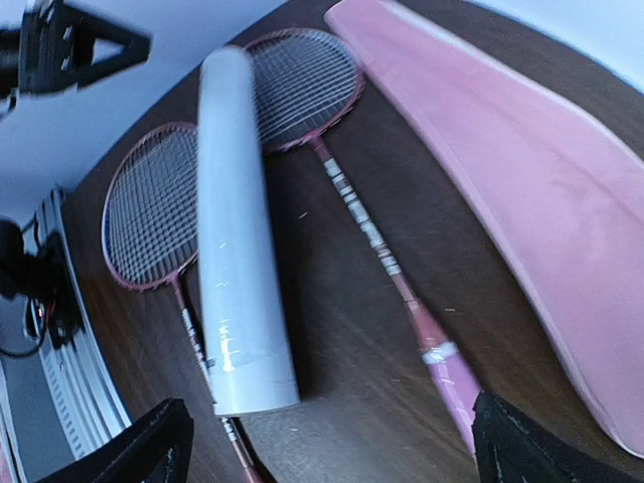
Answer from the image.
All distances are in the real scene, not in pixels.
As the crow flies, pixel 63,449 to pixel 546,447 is 503 mm.
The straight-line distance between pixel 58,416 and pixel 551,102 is 694 mm.
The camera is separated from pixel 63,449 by 287 mm.
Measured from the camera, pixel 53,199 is 473 mm away.
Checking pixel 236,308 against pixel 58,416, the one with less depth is pixel 236,308.
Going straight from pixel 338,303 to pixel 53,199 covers 549 mm.
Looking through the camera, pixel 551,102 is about 279 mm away.
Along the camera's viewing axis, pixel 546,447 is 55 mm out.
